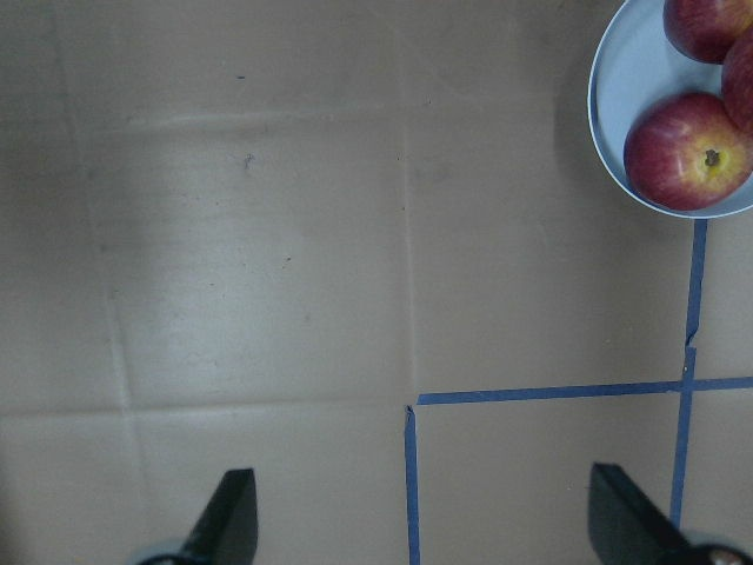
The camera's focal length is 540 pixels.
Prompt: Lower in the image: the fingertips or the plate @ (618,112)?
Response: the fingertips

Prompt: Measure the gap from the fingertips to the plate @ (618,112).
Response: around 35.0 centimetres

